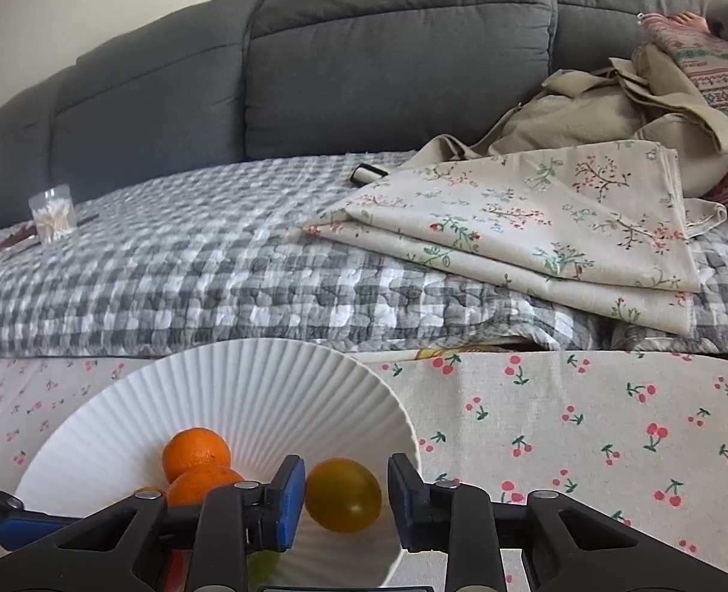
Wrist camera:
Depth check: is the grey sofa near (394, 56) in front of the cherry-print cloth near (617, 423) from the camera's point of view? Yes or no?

No.

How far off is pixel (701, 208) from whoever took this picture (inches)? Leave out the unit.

12.4

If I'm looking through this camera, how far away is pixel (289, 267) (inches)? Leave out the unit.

13.6

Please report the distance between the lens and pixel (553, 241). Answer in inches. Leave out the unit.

13.0

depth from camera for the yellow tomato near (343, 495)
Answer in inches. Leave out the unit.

4.7

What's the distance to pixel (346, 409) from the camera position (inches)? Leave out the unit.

8.5

